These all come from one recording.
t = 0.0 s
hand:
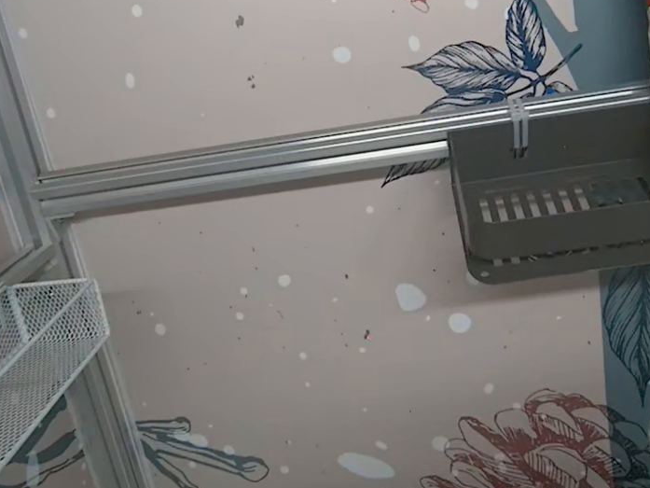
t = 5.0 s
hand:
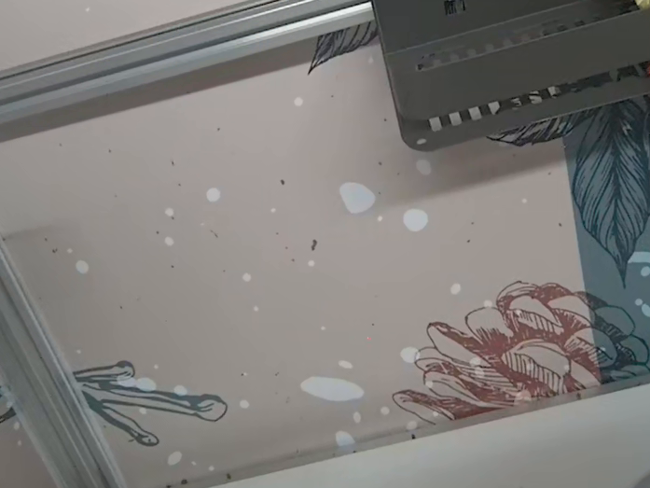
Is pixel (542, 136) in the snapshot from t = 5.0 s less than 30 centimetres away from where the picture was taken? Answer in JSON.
{"estimate": false}
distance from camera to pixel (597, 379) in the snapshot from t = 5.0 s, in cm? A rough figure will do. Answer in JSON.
{"estimate_cm": 66}
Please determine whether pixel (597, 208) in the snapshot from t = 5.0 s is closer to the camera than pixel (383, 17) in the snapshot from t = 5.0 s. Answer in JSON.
{"estimate": false}
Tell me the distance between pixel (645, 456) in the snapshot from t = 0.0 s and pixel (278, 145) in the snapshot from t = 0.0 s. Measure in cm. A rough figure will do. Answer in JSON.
{"estimate_cm": 53}
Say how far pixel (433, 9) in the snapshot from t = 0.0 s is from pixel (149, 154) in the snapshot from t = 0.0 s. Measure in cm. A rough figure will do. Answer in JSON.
{"estimate_cm": 31}
